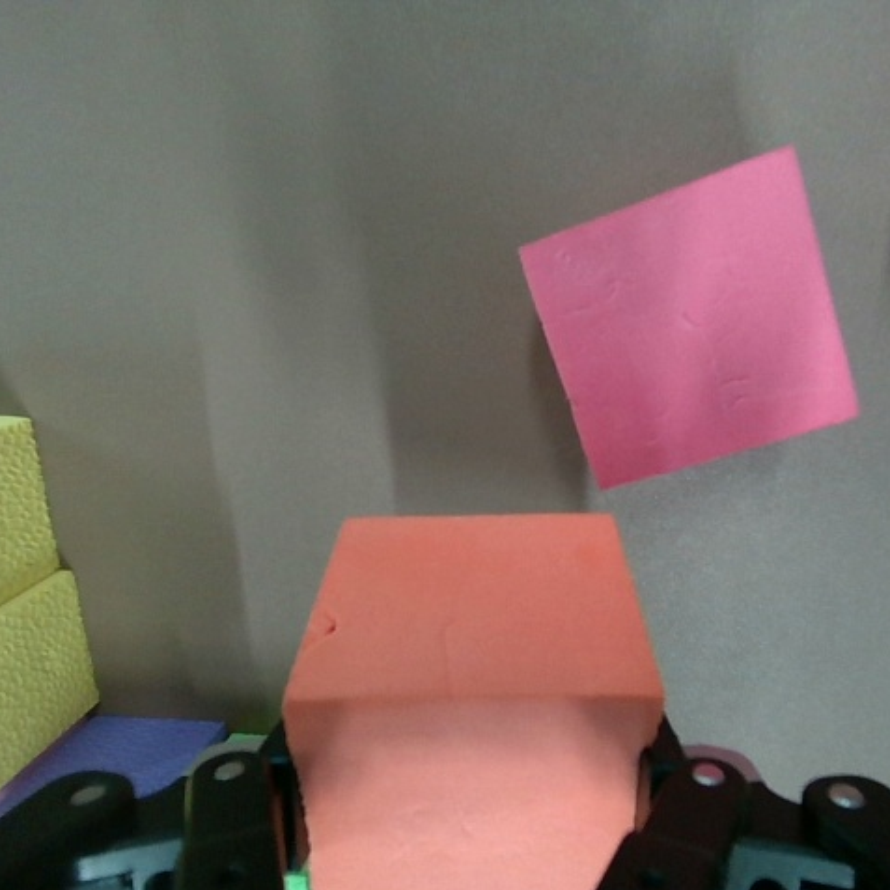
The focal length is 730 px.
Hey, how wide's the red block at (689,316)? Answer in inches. 2.3 in
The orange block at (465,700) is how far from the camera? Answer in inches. 4.4 in
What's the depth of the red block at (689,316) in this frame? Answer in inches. 6.1 in
